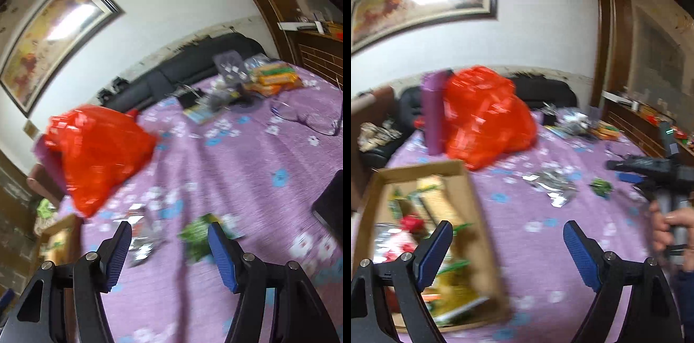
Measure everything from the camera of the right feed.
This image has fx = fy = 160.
From the viewpoint of this shot, is the purple flowered tablecloth near <535, 205> under 170 millimeters away?
=> No.
Please verify whether the lens is less than 150 millimeters from the spot at <566, 202>.
=> No.
The spot at <591, 61> — depth?
=> Around 1524 millimeters.
Report the depth value at the spot at <535, 147>.
=> Around 461 millimeters.
